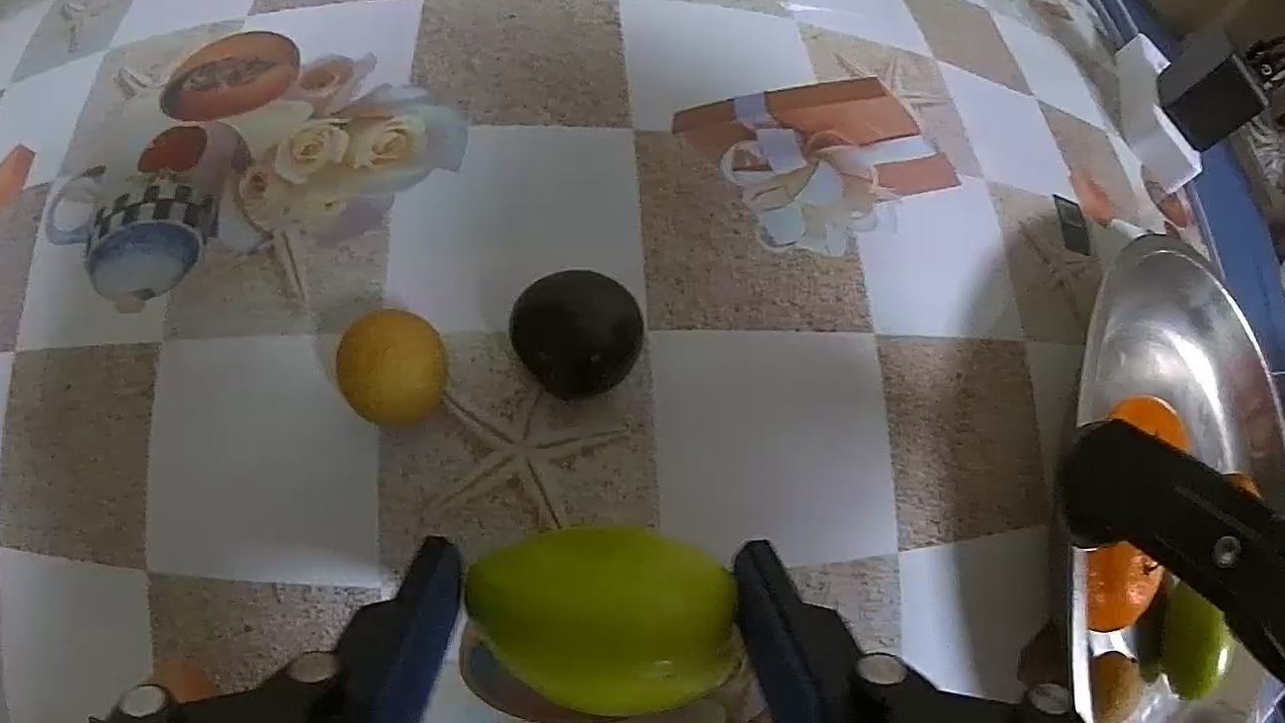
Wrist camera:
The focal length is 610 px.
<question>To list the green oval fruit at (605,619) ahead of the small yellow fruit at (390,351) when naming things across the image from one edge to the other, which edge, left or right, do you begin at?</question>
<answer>right</answer>
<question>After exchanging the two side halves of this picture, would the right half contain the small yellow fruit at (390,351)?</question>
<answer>yes</answer>
